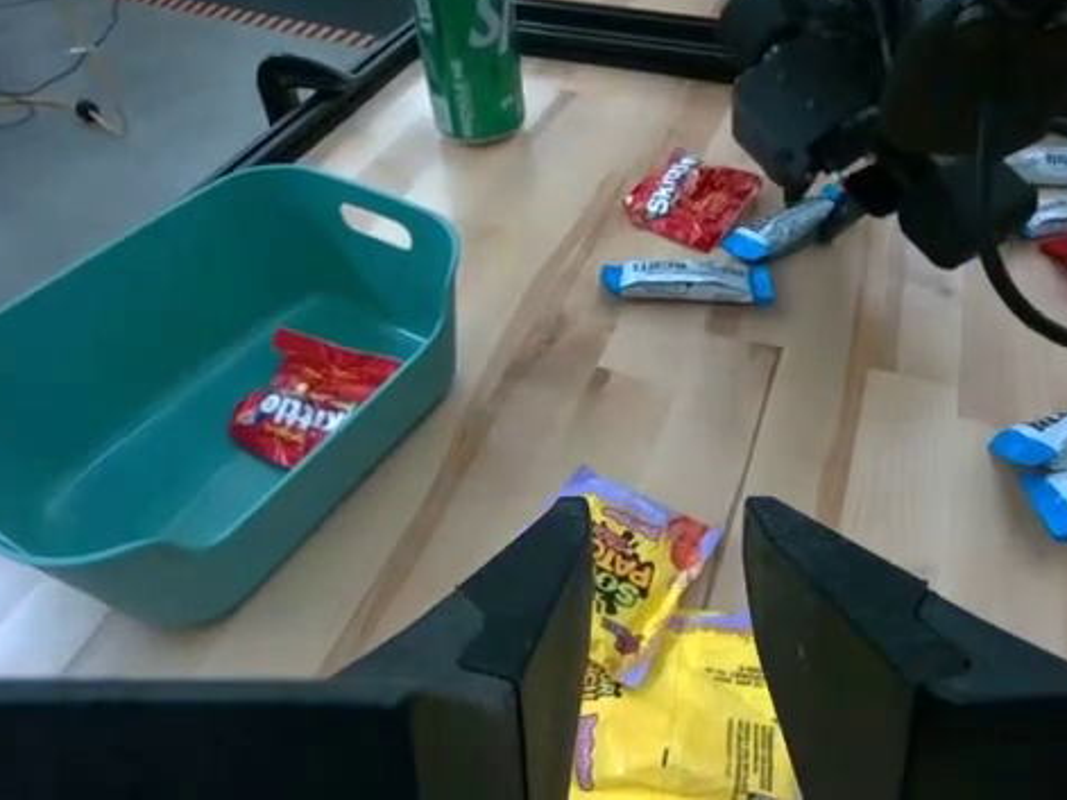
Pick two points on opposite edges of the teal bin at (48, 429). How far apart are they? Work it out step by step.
Actual size ≈ 15.5 cm
Edge pixels: (82, 261), (329, 508)
Apparent size = sqrt((329 - 82)^2 + (508 - 261)^2) = 349 px
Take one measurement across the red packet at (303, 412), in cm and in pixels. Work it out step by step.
Actual size ≈ 6.2 cm
Edge pixels: (278, 463), (337, 348)
Apparent size = sqrt((337 - 278)^2 + (463 - 348)^2) = 129 px
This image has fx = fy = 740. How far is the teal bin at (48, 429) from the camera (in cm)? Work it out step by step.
Distance = focal length * actual size / apparent size = 740 * 15.5 / 349 = 32.9 cm
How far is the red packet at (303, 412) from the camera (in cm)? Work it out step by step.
Distance = focal length * actual size / apparent size = 740 * 6.2 / 129 = 35.6 cm
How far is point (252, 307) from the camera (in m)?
0.388
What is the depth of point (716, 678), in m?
0.254
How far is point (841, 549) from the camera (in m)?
0.086
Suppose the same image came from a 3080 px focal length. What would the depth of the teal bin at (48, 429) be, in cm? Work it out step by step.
Distance = focal length * actual size / apparent size = 3080 * 15.5 / 349 = 136.8 cm
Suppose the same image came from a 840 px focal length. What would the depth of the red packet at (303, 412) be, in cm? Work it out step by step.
Distance = focal length * actual size / apparent size = 840 * 6.2 / 129 = 40.4 cm
